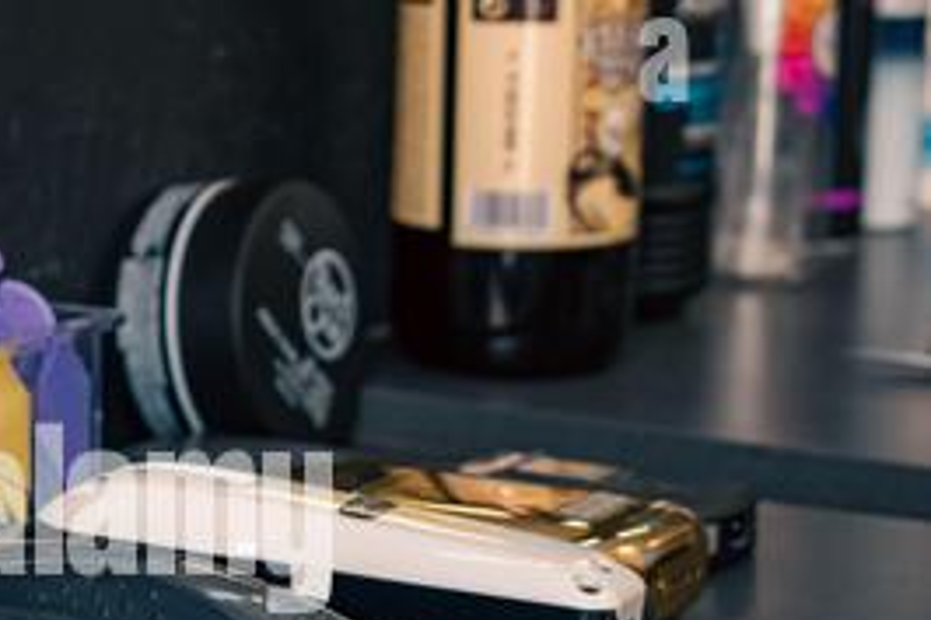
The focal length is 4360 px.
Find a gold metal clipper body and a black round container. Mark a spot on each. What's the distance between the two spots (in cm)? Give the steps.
Gold metal clipper body: pixel (558, 516), depth ≈ 106.5 cm
Black round container: pixel (243, 313), depth ≈ 122.6 cm
Gap in the image plane ≈ 9.4 cm
Depth gap = 122.6 - 106.5 = 16.1 cm
Distance = sqrt(gap in the image plane^2 + depth gap^2) = sqrt(9.4^2 + 16.1^2) = 18.6 cm
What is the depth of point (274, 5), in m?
1.344
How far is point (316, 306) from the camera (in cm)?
126.1
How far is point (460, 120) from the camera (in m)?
1.313
